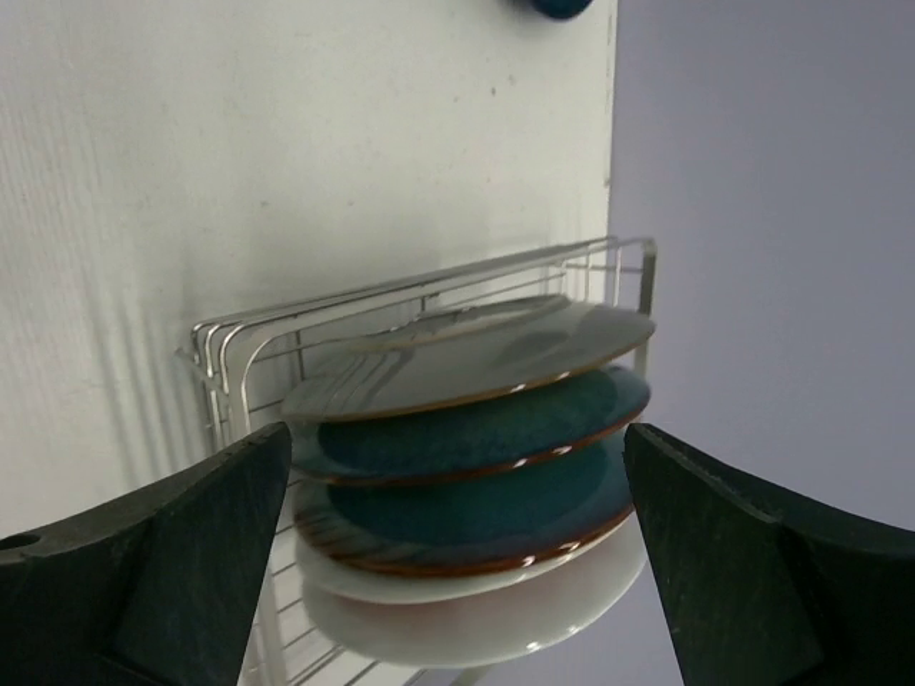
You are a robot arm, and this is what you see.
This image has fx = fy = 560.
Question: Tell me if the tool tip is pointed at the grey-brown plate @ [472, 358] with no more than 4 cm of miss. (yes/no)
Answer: no

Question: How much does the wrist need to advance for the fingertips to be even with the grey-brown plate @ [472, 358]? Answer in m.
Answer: 0.083 m

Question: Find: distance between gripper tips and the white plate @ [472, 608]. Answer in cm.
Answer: 15.4 cm

